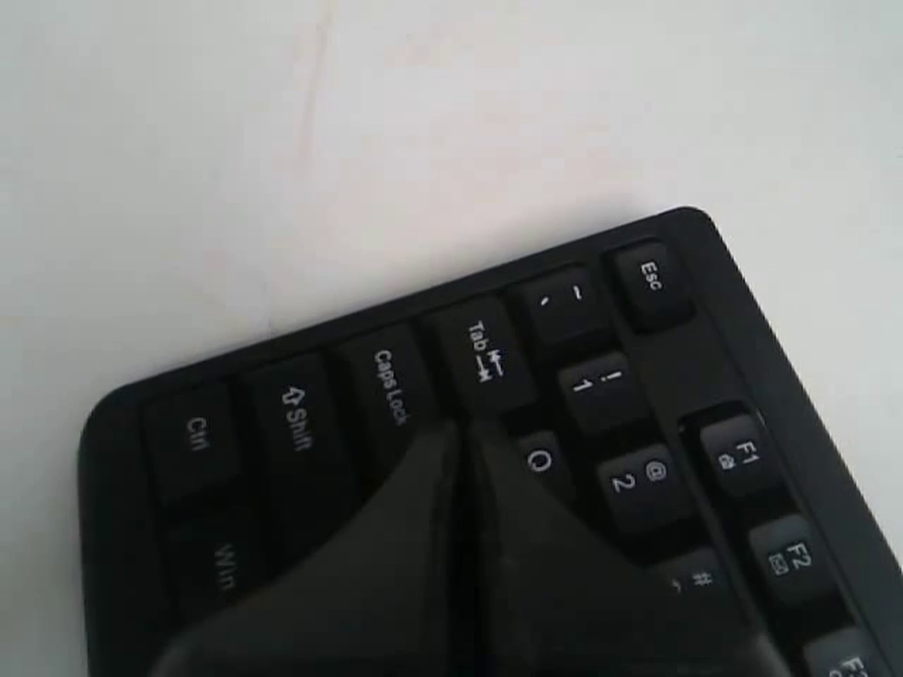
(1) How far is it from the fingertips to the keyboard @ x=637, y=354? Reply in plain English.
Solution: Distance from the claw tips to the keyboard @ x=637, y=354 is estimated at 4.7cm.
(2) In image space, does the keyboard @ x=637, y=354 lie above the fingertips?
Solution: Yes.
